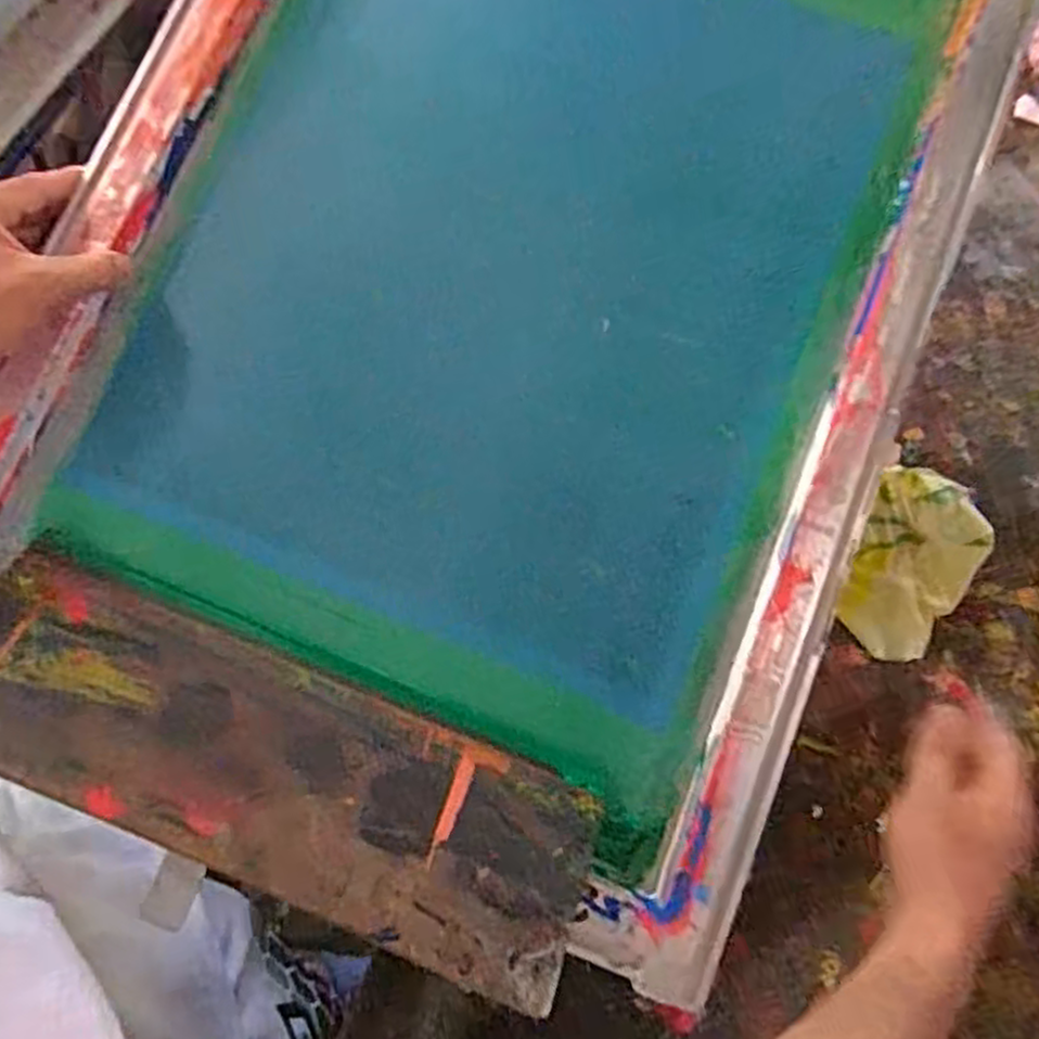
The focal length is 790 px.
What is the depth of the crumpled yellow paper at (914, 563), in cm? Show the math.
Opposite edges: (945, 476), (881, 661)
Physical span ≈ 14.1 cm
Apparent span = sqrt((945 - 881)^2 + (661 - 476)^2) = 196 px
Distance from the camera = focal length * physical span / apparent span = 790 * 14.1 / 196 = 56.8 cm
